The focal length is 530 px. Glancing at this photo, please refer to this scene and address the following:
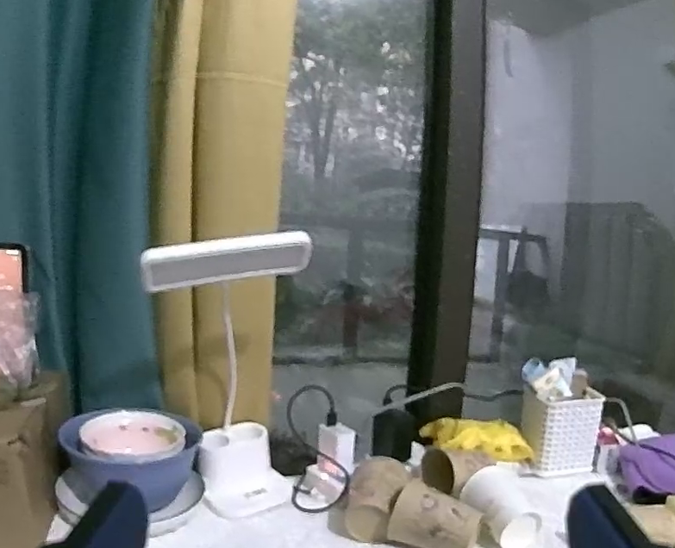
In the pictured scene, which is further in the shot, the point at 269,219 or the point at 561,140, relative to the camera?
the point at 561,140

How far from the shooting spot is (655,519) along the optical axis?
0.453 meters

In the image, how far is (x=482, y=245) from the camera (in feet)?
2.700

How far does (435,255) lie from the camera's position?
0.775m

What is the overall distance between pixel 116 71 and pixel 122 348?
0.995ft

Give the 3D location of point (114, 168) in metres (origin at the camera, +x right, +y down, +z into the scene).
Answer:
(-0.231, -0.115, 0.510)

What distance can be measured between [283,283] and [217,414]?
0.229m

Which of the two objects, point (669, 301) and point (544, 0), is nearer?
point (544, 0)

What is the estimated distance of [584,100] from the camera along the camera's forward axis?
852mm

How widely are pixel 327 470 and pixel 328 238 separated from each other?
12.89 inches

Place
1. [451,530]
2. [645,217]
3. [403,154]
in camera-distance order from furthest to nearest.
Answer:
[645,217]
[403,154]
[451,530]

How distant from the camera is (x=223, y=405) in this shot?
1.969 ft

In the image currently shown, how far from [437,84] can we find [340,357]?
441 millimetres

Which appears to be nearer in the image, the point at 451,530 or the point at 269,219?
the point at 451,530

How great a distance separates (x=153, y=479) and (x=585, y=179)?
0.844 m

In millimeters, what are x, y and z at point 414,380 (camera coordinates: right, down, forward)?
(124, 170, 835)

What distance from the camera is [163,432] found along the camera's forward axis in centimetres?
58.1

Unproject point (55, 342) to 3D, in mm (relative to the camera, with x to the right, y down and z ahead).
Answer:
(-333, 72, 558)

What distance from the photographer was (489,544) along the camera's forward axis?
507 millimetres

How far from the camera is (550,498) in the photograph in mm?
623

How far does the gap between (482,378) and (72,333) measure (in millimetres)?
641

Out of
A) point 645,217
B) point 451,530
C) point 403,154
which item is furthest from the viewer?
point 645,217

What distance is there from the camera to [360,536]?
52.2 cm
